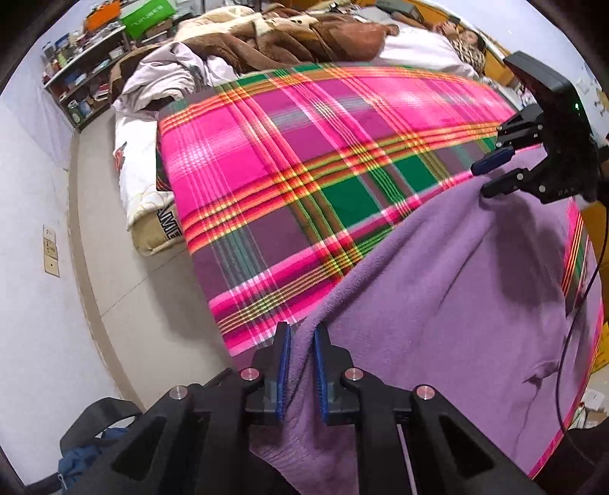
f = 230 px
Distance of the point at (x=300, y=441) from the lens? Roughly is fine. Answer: 11 centimeters
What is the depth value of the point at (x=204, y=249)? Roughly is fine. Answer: 15 centimeters
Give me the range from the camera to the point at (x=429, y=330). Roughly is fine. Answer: 14 centimeters
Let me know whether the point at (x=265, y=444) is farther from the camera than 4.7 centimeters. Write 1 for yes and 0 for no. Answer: 1
